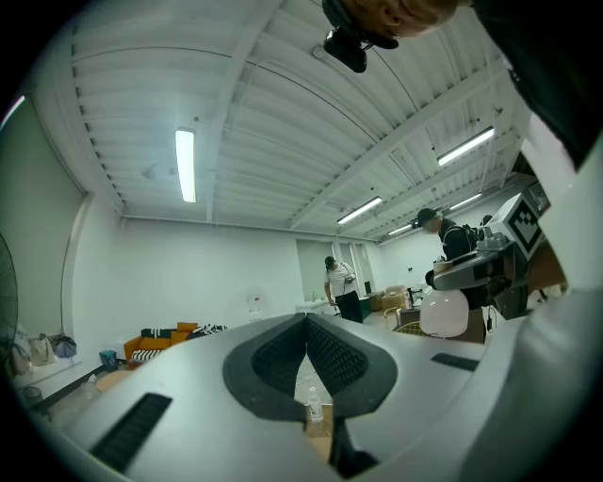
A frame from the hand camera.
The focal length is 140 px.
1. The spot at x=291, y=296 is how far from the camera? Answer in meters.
3.32
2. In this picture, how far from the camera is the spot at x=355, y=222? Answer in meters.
4.35
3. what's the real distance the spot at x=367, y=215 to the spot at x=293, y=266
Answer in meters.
2.63
